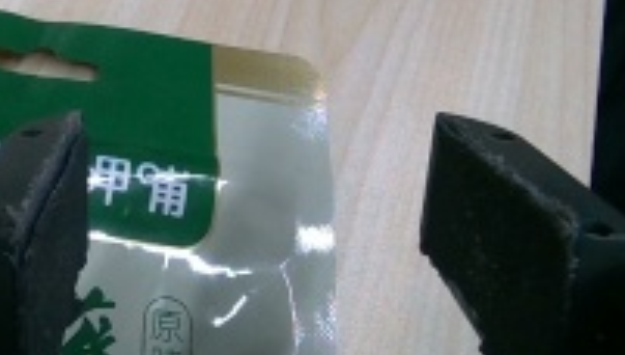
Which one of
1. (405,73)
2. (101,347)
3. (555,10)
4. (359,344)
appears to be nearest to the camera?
(101,347)

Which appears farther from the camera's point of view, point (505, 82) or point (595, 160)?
point (595, 160)

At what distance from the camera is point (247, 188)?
5.63 inches

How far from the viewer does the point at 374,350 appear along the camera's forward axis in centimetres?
14.4

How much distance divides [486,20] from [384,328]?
0.09m

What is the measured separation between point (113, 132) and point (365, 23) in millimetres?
73

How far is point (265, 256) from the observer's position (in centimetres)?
14.1

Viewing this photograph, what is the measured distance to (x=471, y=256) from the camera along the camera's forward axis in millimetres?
90

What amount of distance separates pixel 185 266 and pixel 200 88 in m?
0.04

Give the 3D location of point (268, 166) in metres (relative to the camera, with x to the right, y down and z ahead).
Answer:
(-0.010, -0.002, 0.148)

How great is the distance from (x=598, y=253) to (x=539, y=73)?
121 millimetres

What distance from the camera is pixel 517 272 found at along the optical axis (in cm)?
8.1

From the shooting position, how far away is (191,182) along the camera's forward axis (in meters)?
0.13

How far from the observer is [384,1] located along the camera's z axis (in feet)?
0.58

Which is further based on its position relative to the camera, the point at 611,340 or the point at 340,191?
the point at 340,191

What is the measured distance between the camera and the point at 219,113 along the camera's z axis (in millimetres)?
145

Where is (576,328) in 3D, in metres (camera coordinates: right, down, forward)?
(0.026, 0.015, 0.075)

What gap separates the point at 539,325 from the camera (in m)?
0.08

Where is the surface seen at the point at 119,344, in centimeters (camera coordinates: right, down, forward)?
(-3.4, 3.0, 11.9)

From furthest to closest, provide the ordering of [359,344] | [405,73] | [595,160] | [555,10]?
[595,160], [555,10], [405,73], [359,344]

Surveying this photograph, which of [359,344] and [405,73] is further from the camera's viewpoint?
[405,73]
